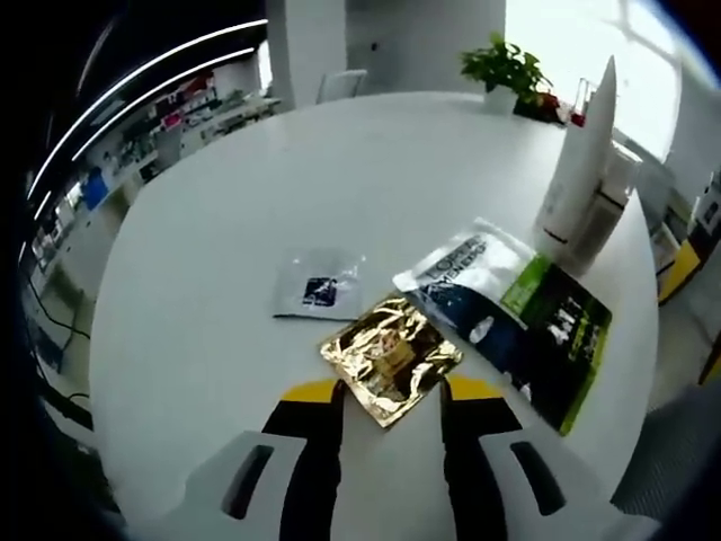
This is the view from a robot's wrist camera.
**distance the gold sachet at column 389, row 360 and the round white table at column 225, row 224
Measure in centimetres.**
Around 23.4 centimetres

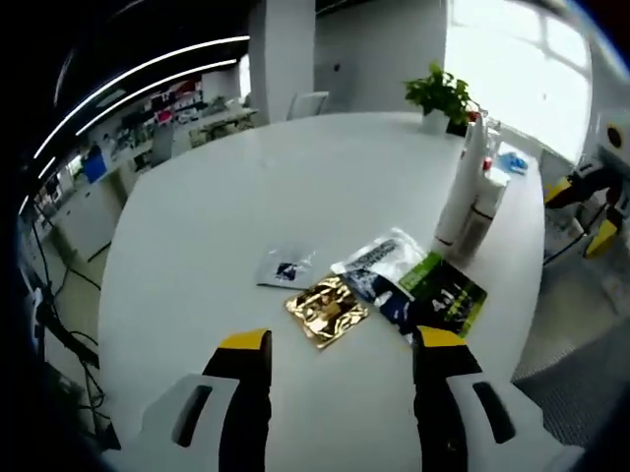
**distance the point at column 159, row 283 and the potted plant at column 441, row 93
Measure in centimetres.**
Around 115.4 centimetres

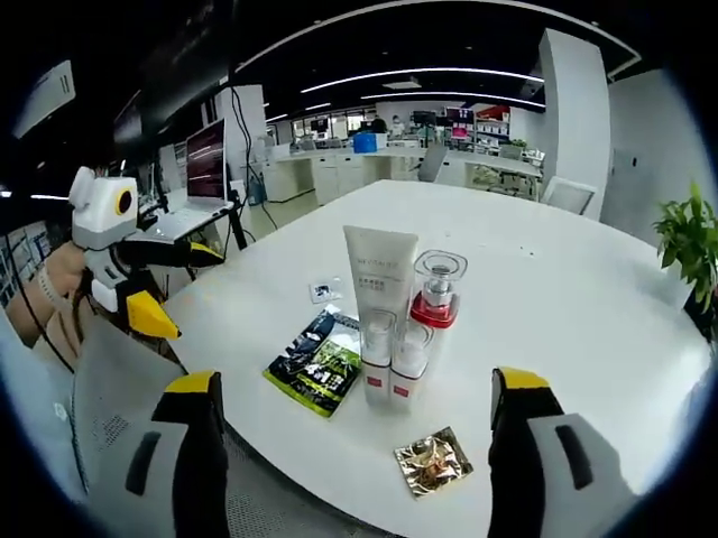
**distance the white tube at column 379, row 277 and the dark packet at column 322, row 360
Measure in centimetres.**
Around 16.5 centimetres

